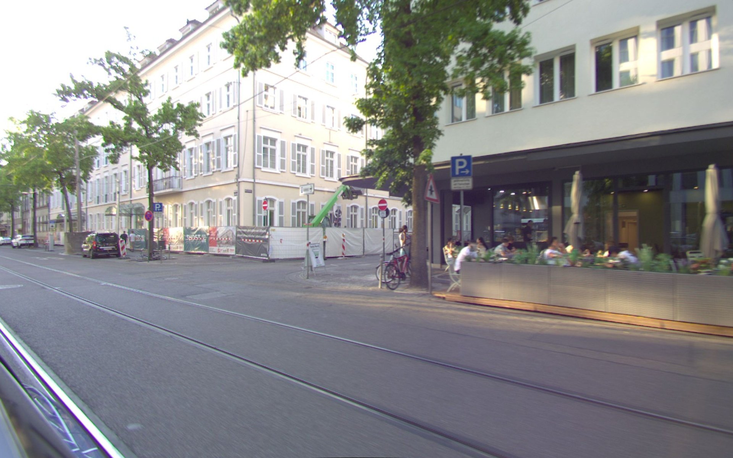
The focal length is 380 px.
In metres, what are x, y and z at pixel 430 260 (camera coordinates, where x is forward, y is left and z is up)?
(9.54, -1.76, -0.81)

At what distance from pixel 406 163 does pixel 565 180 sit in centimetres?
543

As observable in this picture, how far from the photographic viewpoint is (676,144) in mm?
9173

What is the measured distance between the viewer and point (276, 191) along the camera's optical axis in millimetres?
26165

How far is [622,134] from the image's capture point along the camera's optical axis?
1099cm

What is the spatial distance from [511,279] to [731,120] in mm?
5512

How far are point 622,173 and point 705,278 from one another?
6.10m

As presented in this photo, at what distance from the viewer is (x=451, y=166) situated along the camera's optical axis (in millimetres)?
12067

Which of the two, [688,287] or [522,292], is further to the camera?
[522,292]

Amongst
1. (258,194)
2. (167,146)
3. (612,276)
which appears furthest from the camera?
(258,194)

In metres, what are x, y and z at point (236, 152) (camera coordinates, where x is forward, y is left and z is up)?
(24.61, 8.04, 4.73)

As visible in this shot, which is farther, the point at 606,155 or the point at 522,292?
the point at 606,155

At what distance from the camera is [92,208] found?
4517 centimetres

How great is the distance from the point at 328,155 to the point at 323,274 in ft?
57.8

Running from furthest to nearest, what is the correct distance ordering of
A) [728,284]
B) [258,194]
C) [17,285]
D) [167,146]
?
[258,194], [167,146], [17,285], [728,284]

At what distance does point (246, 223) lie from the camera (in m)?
24.4

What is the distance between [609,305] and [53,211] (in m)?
73.4

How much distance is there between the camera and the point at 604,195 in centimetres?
1661

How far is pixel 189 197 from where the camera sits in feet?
95.4

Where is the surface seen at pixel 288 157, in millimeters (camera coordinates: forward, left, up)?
(26994, 5163, 4809)

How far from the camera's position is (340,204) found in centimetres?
3101

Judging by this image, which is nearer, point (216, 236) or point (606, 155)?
point (606, 155)

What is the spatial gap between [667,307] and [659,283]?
15.3 inches
